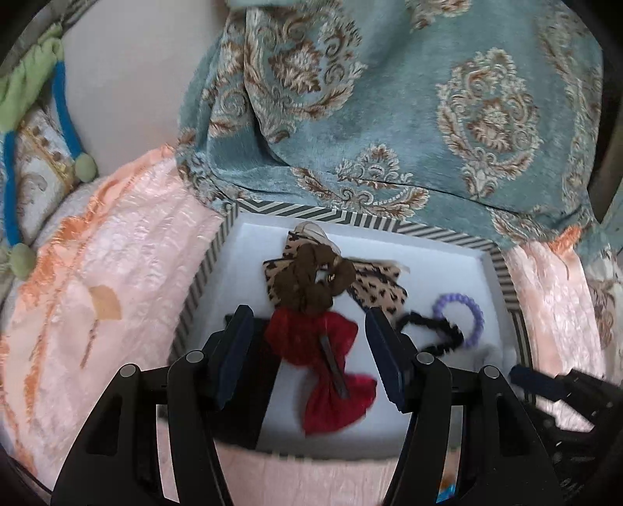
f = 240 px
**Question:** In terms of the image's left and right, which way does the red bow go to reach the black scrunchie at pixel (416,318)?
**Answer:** right

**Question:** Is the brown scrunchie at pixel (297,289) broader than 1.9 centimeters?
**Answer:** yes

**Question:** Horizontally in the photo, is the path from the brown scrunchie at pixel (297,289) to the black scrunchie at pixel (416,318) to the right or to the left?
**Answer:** right

